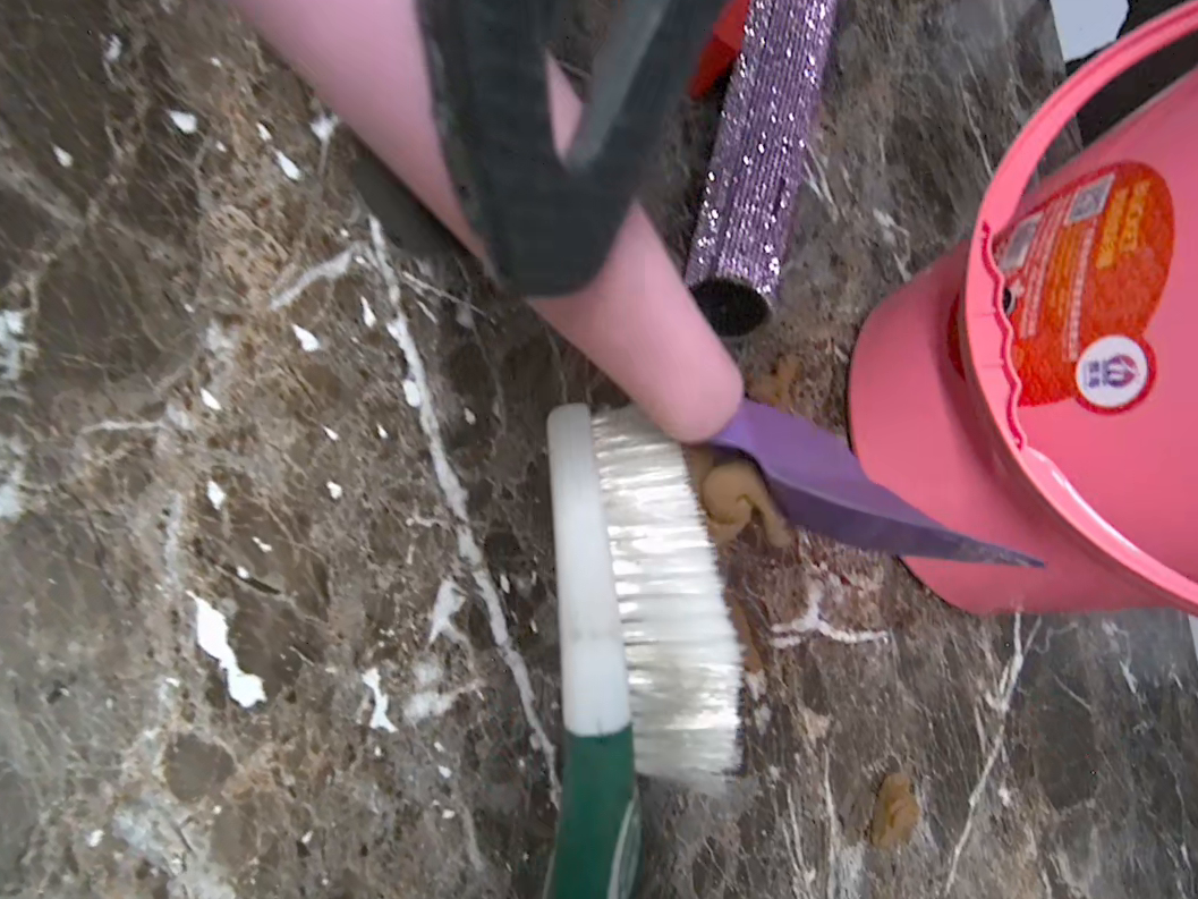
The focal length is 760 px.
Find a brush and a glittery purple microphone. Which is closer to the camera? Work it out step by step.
Brush: pixel (648, 630), depth ≈ 12.0 cm
Glittery purple microphone: pixel (762, 149), depth ≈ 30.5 cm
Depths: 12.0 < 30.5
Closer: brush
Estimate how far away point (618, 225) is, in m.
0.098
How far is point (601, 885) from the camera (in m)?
0.095
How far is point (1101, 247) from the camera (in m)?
0.246
